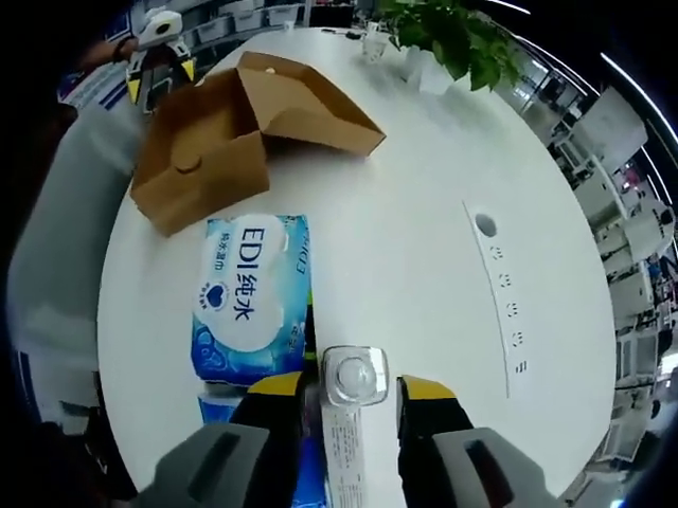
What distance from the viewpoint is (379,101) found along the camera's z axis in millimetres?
362

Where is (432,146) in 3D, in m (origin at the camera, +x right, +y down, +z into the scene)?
(0.144, -0.221, 0.328)

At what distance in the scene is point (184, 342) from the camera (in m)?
0.181

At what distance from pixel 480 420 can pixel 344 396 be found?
0.231 m

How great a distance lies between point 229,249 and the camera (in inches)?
6.10

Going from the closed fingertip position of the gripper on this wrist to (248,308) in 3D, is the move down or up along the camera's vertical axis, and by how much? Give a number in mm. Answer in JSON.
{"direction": "up", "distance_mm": 31}

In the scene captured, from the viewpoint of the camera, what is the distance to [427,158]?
0.314 m

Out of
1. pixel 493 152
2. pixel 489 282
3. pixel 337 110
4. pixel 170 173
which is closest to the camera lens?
pixel 170 173

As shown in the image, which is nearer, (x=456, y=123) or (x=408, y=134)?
(x=408, y=134)

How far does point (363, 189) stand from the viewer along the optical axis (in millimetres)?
270

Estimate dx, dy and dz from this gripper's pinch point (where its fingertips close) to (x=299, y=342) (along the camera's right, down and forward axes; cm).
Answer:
(-5.2, -0.1, 4.0)

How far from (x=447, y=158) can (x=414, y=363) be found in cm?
32.9

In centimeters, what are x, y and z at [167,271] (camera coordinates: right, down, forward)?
(-21.6, -0.2, 20.0)

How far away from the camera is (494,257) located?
0.886 feet

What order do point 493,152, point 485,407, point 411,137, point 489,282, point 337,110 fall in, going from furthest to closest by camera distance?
point 493,152, point 411,137, point 337,110, point 489,282, point 485,407

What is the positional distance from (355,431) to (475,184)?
1.246 ft

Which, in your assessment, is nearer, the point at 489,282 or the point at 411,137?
the point at 489,282

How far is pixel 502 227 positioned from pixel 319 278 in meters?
0.294

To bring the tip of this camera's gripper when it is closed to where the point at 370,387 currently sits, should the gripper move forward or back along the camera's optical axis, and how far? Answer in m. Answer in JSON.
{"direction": "back", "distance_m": 0.038}

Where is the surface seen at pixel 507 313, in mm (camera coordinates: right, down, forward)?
(213, 55, 246)

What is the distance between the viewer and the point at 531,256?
288 mm

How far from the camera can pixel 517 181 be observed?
35.2cm

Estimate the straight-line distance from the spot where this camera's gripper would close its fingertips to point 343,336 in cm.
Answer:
8.5

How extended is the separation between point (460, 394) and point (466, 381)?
17 millimetres

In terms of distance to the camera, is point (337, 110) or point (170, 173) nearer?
point (170, 173)

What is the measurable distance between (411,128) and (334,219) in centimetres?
25.8

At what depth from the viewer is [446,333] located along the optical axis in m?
0.226
